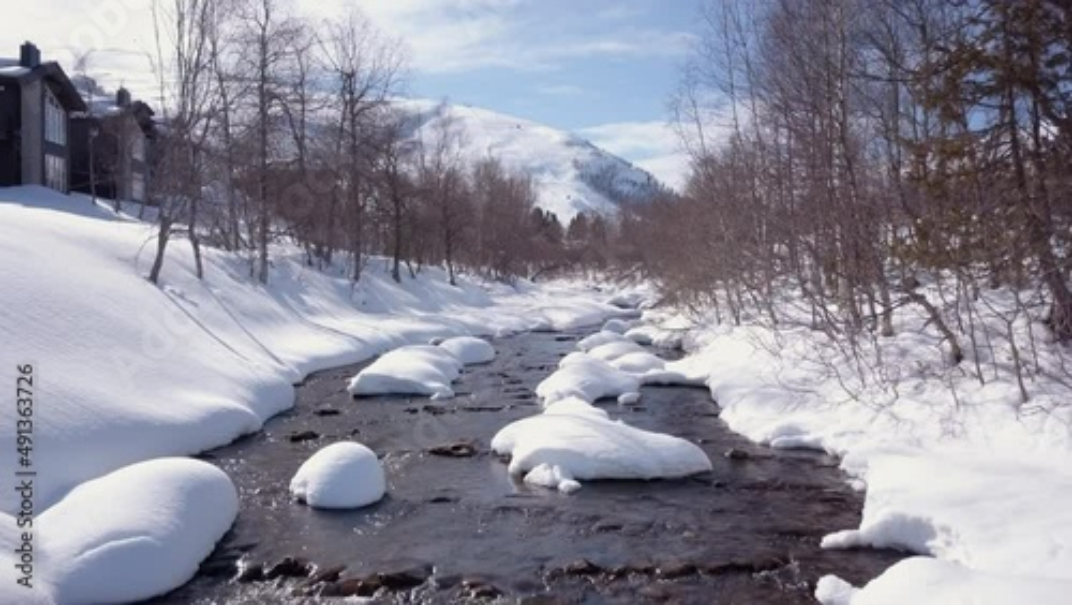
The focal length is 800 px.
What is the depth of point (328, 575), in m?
8.000
